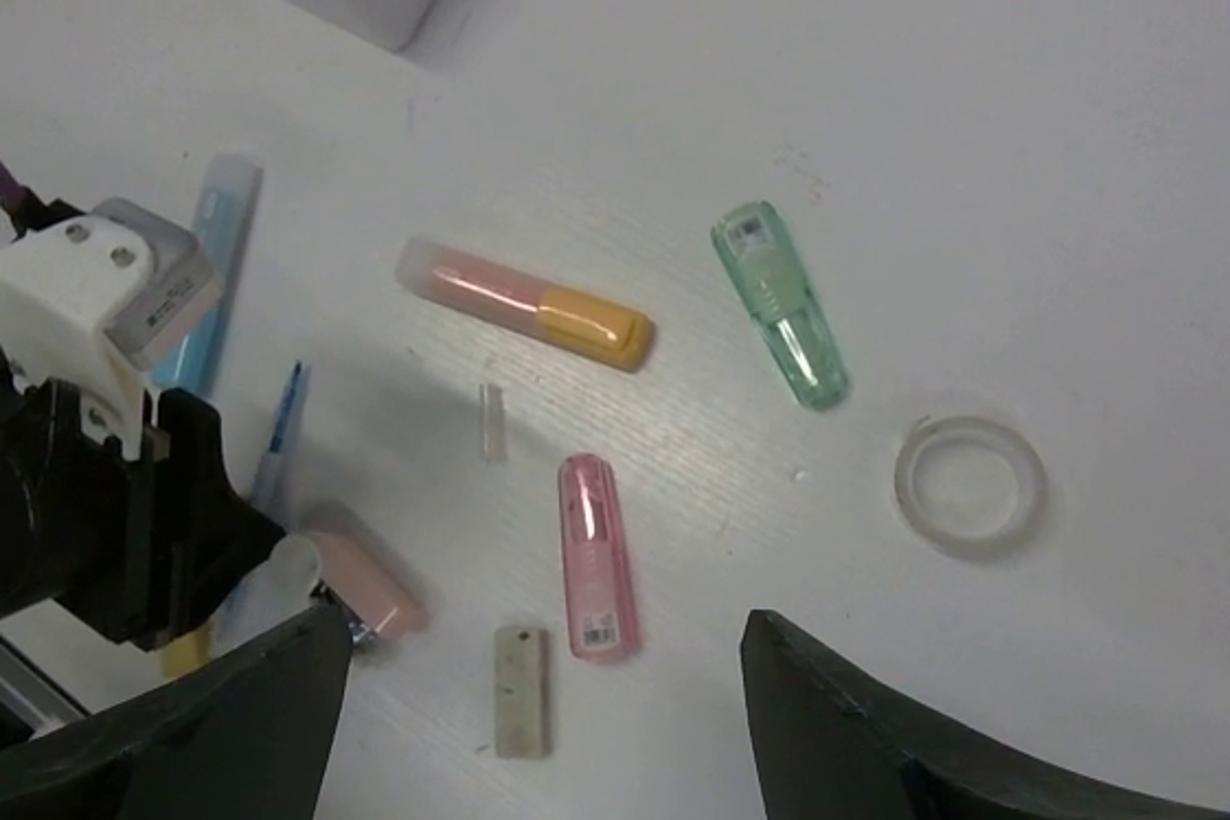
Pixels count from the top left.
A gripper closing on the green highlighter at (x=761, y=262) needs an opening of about 2 cm.
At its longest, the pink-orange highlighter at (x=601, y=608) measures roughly 9 cm.
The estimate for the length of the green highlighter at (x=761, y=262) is 9 cm.
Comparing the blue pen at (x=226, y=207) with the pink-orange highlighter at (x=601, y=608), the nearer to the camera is the pink-orange highlighter.
